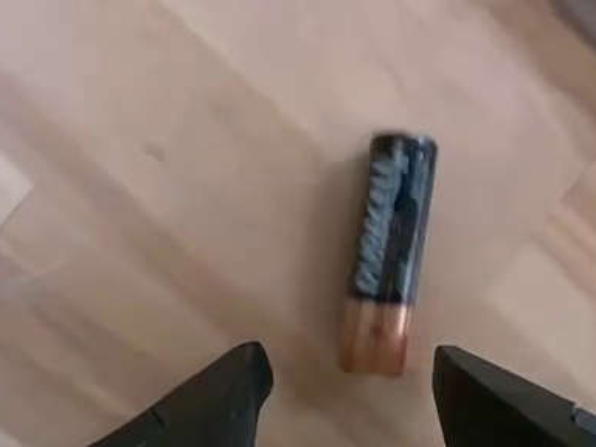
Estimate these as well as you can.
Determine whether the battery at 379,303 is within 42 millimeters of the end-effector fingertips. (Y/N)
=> Y.
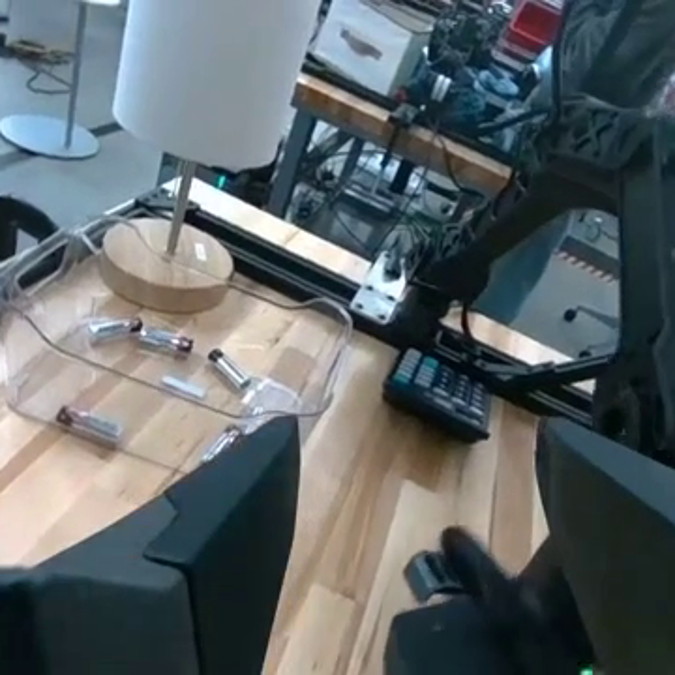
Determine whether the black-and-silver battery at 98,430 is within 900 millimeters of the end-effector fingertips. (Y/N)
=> Y.
